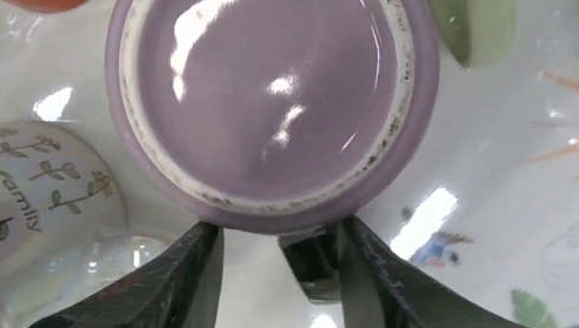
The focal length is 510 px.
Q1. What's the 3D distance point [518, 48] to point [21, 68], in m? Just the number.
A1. 0.205

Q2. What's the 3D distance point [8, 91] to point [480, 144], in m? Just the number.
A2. 0.200

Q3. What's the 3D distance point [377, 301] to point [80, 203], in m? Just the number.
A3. 0.137

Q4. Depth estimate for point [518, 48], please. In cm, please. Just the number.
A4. 19.4

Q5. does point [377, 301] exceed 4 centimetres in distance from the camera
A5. Yes.

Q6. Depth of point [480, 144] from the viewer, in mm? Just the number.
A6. 200

